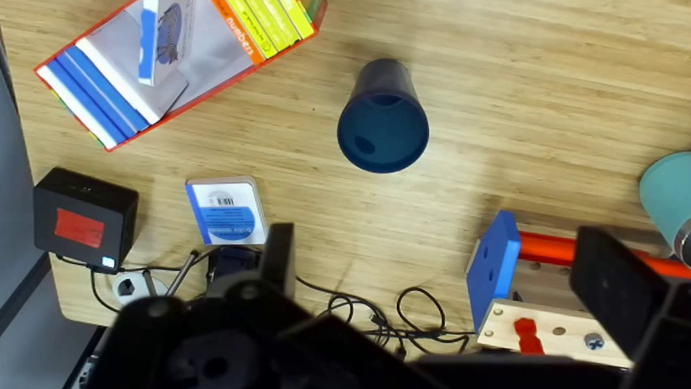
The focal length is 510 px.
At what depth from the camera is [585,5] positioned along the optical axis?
51.6cm

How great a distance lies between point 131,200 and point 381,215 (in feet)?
1.111

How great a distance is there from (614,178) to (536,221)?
106 mm

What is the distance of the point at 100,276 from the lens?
2.672ft

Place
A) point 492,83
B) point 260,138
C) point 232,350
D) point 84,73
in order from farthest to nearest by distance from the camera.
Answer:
point 260,138, point 492,83, point 84,73, point 232,350

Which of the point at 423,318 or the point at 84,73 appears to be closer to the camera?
the point at 84,73

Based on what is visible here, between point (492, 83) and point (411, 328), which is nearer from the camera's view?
point (492, 83)

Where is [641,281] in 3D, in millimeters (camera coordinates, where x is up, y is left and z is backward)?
(-21, -73, -127)

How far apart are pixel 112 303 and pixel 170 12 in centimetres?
55.9

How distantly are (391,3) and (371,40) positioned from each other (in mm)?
45

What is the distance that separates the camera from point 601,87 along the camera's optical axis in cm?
56.1

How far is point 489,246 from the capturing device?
0.647 metres

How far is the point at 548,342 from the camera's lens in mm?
616

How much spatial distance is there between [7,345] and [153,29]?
3.813 ft

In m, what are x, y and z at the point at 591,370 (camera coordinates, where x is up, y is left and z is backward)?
(-0.032, -0.045, -0.095)

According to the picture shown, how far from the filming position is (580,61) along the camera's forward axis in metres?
0.547

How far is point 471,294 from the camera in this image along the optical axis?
68.6 cm

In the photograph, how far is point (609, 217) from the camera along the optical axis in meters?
0.658

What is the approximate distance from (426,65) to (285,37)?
18.3cm

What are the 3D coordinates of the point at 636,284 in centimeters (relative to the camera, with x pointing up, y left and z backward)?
(-2.2, -7.2, -12.8)

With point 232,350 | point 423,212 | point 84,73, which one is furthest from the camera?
point 423,212

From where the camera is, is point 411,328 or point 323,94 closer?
point 323,94

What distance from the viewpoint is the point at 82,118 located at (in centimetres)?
52.5
